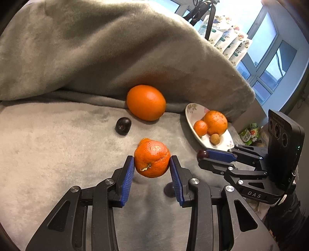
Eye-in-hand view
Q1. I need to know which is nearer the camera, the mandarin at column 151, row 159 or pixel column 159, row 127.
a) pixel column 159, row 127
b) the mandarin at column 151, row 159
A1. b

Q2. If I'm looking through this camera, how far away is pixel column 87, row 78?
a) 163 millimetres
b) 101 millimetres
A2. a

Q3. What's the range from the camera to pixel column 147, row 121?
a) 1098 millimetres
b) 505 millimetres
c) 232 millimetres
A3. c

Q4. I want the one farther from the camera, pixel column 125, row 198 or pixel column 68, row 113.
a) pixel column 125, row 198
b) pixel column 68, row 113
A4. b

